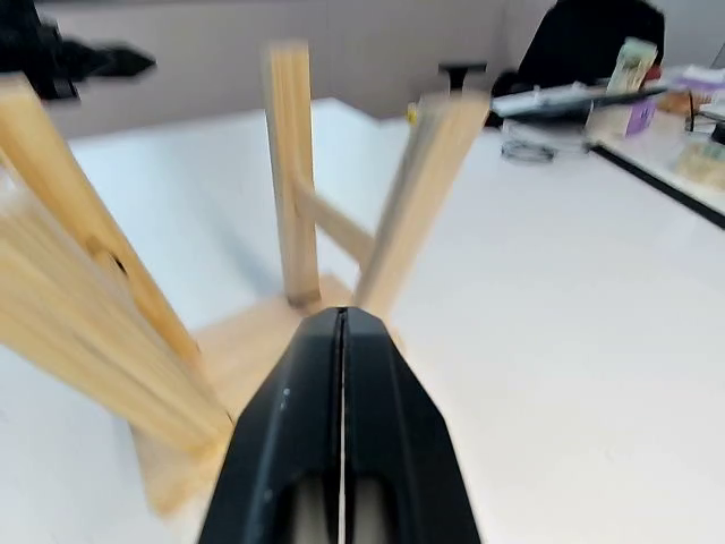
1. Calculate the distance from point (676, 499) to point (467, 507). In millimetres, please.
About 304 mm.
2. Please tell me whether point (654, 252) or point (232, 453) is farther from the camera.
Point (654, 252).
3. If you measured straight from point (689, 206) to point (370, 349) with a ruler, what would you get? In millimetres, please.
About 719 mm.
4. For this image, determine the depth of point (689, 206). In millimetres, please.
About 543 mm.
